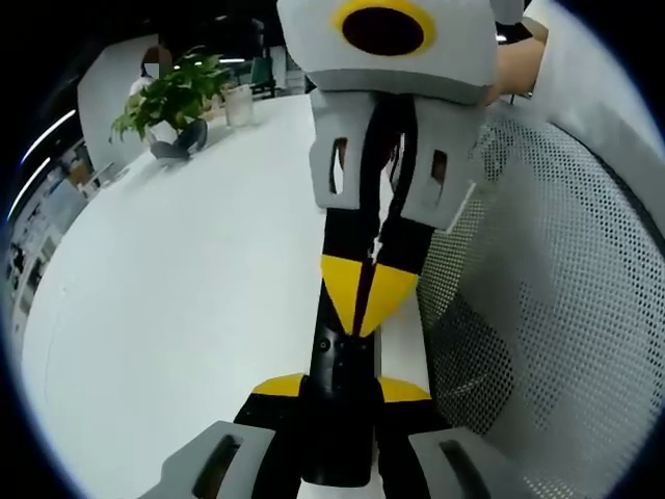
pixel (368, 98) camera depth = 8.2cm
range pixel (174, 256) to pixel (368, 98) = 25.2cm
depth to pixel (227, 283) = 18.2cm
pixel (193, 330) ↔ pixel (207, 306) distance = 2.6cm
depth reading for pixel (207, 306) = 16.6cm
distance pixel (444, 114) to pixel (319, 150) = 6.4cm
